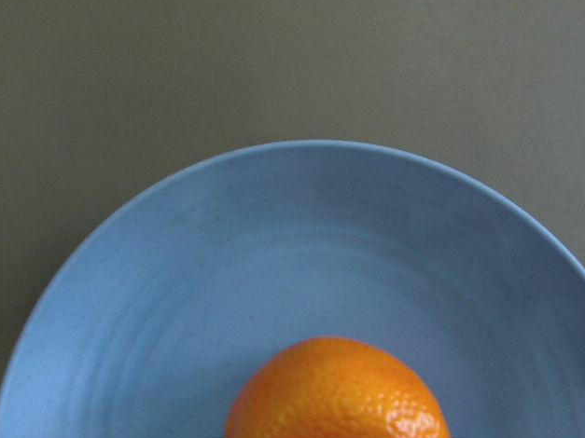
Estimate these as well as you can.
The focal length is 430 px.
**Question:** Give the depth of the surface at (x=228, y=428) relative to the camera.
**Answer:** approx. 5.4 inches

**Question:** What distance separates the surface at (x=146, y=71) from the camera?
**Answer:** approx. 8.0 inches

**Question:** Tell me the distance from the viewpoint to the surface at (x=340, y=366).
**Answer:** approx. 5.1 inches

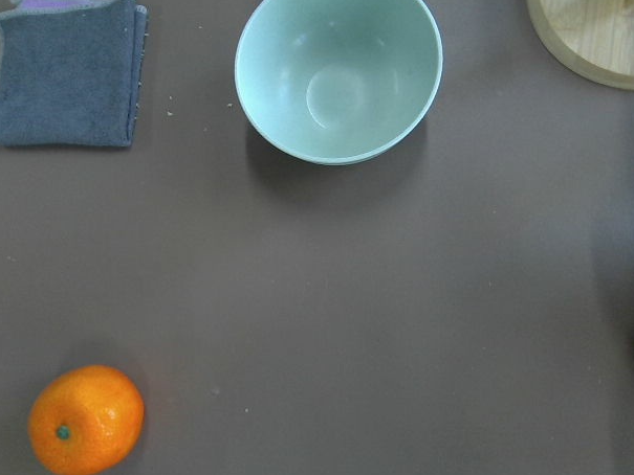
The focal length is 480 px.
**Question:** Give the depth of the surface at (x=131, y=191) relative to the camera.
**Answer:** approx. 15.1 inches

**Question:** What distance separates the surface at (x=59, y=357) from the camera?
**Answer:** approx. 14.8 inches

**Question:** Tell me the distance from the viewpoint to the surface at (x=75, y=236).
**Answer:** approx. 15.2 inches

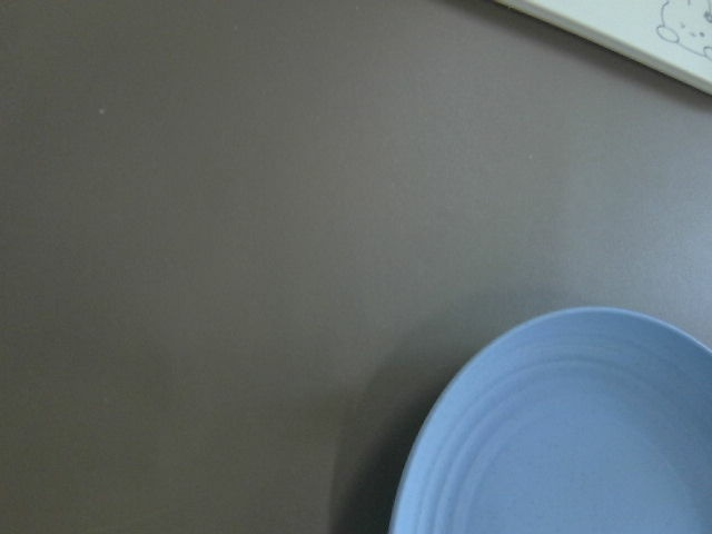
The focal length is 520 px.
**Question:** Give the depth of the surface at (x=413, y=217) relative to the camera.
**Answer:** approx. 10.5 inches

**Question:** What distance separates the surface at (x=263, y=285) from the camera?
**Answer:** approx. 9.2 inches

**Question:** Tell me the distance from the viewpoint to the surface at (x=316, y=381).
**Answer:** approx. 8.9 inches

